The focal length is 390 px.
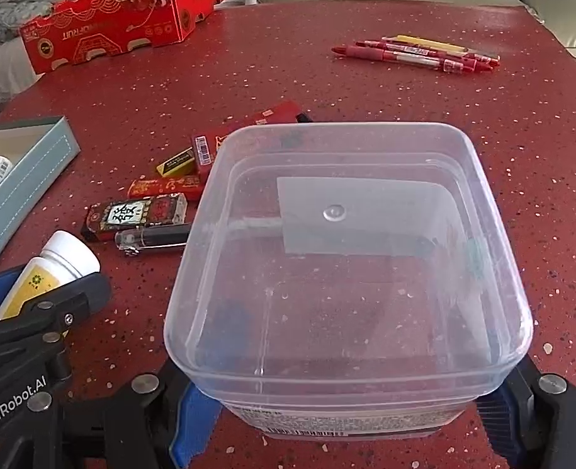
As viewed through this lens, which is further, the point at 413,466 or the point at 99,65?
the point at 99,65

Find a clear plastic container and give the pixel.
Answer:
(346, 266)

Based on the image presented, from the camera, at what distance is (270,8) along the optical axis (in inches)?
20.48

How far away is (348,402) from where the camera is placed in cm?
7.8

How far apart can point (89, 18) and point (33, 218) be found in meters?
0.353

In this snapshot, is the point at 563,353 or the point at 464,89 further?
the point at 464,89

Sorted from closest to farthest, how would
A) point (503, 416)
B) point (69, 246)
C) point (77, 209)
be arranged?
point (503, 416) → point (69, 246) → point (77, 209)

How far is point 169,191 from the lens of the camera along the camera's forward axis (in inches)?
8.88

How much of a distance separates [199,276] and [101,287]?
10.9cm

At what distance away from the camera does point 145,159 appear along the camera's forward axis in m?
0.272

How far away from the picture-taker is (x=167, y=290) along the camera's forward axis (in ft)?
0.619

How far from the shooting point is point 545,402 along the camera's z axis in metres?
0.064

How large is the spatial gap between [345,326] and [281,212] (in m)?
0.033

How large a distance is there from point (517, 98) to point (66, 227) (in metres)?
0.359

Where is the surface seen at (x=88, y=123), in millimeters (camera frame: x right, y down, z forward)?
(-201, -103, 337)

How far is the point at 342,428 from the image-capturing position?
0.099 meters

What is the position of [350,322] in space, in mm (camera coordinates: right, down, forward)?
(12, 18, 77)

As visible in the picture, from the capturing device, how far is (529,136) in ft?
0.761
